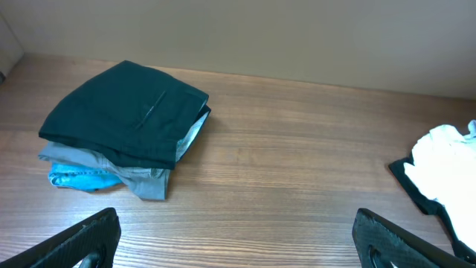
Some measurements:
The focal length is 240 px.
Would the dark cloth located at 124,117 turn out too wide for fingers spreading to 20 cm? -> Yes.
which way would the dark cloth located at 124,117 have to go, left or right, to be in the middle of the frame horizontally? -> Right.
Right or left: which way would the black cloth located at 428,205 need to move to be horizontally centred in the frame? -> Left.
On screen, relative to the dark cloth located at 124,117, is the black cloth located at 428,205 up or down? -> Down.
